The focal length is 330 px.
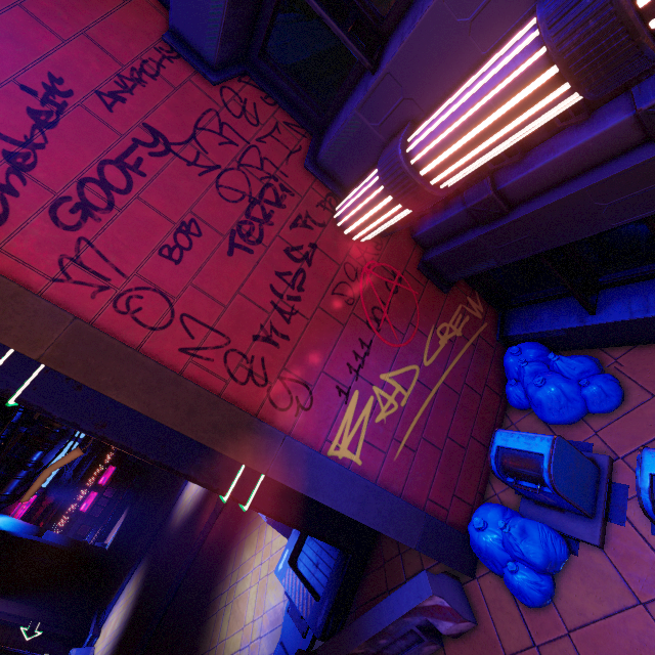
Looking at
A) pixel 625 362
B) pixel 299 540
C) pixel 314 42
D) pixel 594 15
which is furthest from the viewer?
pixel 299 540

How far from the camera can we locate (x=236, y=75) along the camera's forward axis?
14.8ft

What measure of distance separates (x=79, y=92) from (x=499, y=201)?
16.8 feet

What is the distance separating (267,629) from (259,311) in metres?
8.27

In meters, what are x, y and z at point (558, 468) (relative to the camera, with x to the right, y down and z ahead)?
(2.80, 1.71, 3.97)

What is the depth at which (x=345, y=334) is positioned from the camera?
473 cm

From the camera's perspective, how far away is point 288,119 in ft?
15.9

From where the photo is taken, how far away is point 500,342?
6.32 metres

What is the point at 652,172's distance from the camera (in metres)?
3.13

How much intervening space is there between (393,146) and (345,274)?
71.2 inches

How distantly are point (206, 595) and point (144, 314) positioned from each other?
1204 centimetres

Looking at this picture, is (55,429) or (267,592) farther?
(55,429)

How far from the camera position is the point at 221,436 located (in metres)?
3.59

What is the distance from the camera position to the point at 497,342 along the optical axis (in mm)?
6332

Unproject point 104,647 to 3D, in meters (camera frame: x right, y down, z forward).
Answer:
(-10.84, 15.57, 15.95)

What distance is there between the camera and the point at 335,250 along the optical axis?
192 inches

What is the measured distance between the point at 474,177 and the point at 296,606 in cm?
867

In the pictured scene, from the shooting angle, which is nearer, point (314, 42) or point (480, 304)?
point (314, 42)

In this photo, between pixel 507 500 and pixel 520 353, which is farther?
pixel 520 353

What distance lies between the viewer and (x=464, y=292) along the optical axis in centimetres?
609

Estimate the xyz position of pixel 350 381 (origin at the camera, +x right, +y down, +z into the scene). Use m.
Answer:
(0.33, 0.76, 4.66)

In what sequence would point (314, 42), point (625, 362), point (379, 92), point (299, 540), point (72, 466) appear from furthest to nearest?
point (72, 466)
point (299, 540)
point (625, 362)
point (314, 42)
point (379, 92)

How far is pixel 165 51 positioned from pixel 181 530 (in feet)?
64.4
